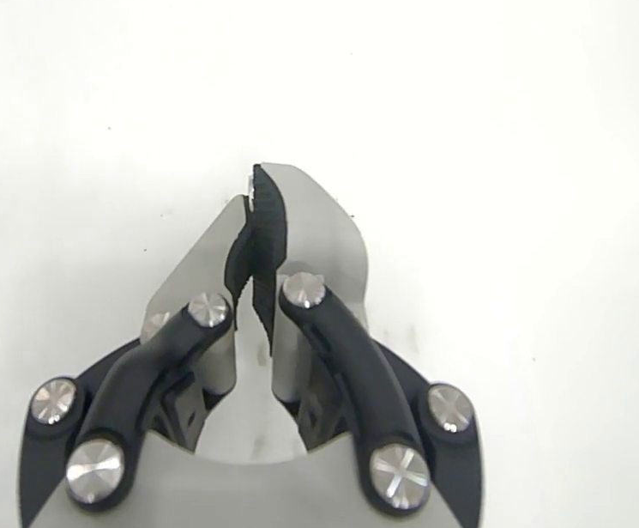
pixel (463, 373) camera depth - 168 millimetres
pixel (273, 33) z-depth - 154 millimetres
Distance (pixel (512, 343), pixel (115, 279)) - 148 millimetres
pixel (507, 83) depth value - 184 millimetres
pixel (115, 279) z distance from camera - 132 millimetres
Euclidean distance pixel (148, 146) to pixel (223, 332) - 93 millimetres
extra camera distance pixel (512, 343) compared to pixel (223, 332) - 97 millimetres
